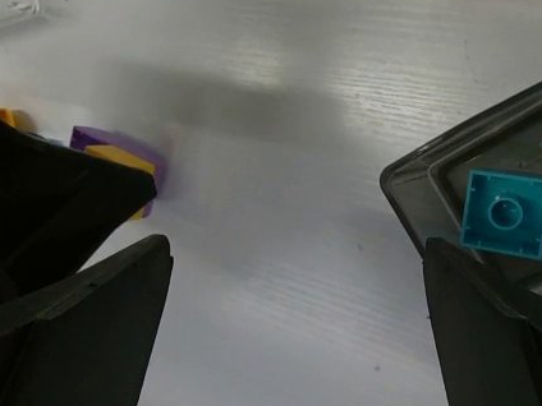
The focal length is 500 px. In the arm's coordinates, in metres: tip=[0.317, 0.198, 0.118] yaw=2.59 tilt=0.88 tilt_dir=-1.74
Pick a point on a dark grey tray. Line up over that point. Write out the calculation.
Dark grey tray: at (445, 188)
Spot straight below the gripper: (392, 209)
Offset right in the picture ≈ 0.026 m
Offset up in the picture ≈ 0.011 m
Picture right, in the arm's axes = (cos(yaw), sin(yaw)) = (cos(2.59), sin(2.59)) = (-0.852, 0.524)
Picture up, in the arm's axes = (-sin(yaw), cos(yaw)) = (-0.524, -0.852)
Move = offset right × picture right + offset up × picture up = 0.026 × (-0.852, 0.524) + 0.011 × (-0.524, -0.852) = (-0.028, 0.004) m
Goal = tip + move = (0.317, 0.198) + (-0.028, 0.004) = (0.289, 0.202) m
Length of the move = √((-0.028)² + 0.004²) = 0.028 m
Already lined up (within 0.02 m)? 0.028 ≥ 0.02, so no
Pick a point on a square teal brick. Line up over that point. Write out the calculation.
Square teal brick: at (508, 212)
Spot straight below the gripper: (392, 209)
Offset right in the picture ≈ 0.054 m
Offset up in the picture ≈ 0.004 m
Picture right, in the arm's axes = (cos(yaw), sin(yaw)) = (cos(2.59), sin(2.59)) = (-0.852, 0.524)
Picture up, in the arm's axes = (-sin(yaw), cos(yaw)) = (-0.524, -0.852)
Move = offset right × picture right + offset up × picture up = 0.054 × (-0.852, 0.524) + 0.004 × (-0.524, -0.852) = (-0.048, 0.025) m
Goal = tip + move = (0.317, 0.198) + (-0.048, 0.025) = (0.269, 0.223) m
Length of the move = √((-0.048)² + 0.025²) = 0.054 m
Already lined up (within 0.02 m)? 0.054 ≥ 0.02, so no
